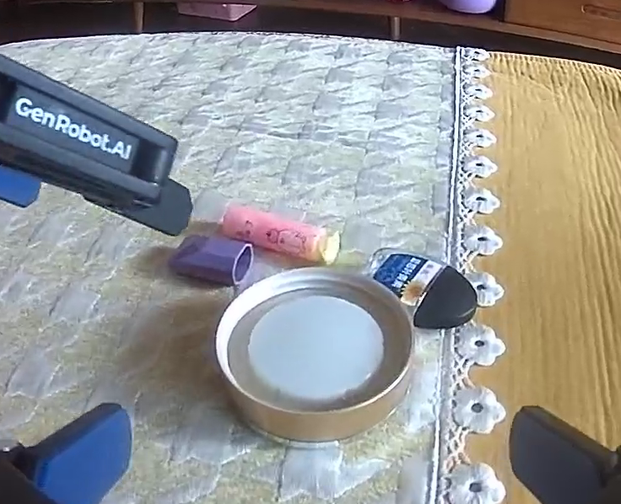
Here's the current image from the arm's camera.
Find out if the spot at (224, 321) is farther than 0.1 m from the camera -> yes
